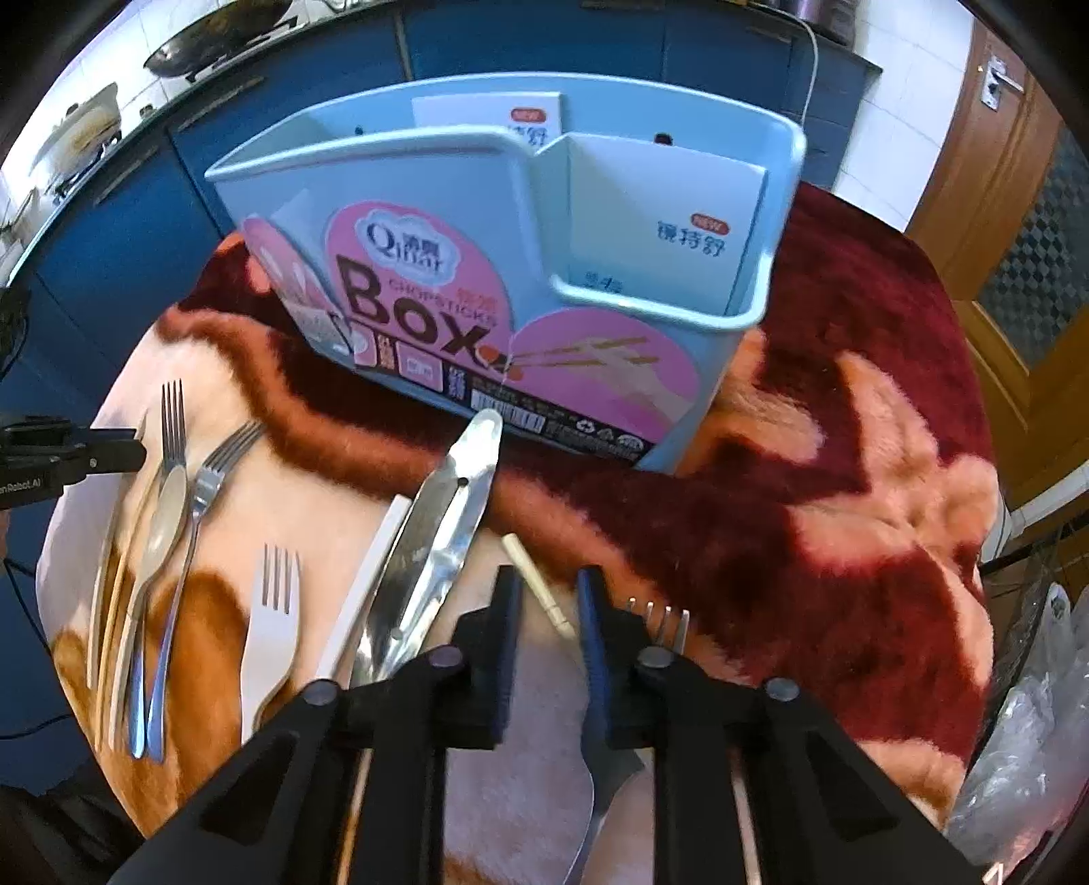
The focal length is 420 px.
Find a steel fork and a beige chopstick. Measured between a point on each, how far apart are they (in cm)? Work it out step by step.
Steel fork: at (659, 620), depth: about 11.6 cm
Beige chopstick: at (535, 583), depth: about 12.4 cm
Gap across the image: about 3.9 cm
Depth gap = 12.4 - 11.6 = 0.8 cm
Total distance = sqrt(gap across the image^2 + depth gap^2) = sqrt(3.9^2 + 0.8^2) = 4.0 cm
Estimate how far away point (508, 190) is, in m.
0.063
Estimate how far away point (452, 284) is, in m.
0.092
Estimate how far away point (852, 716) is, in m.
0.095
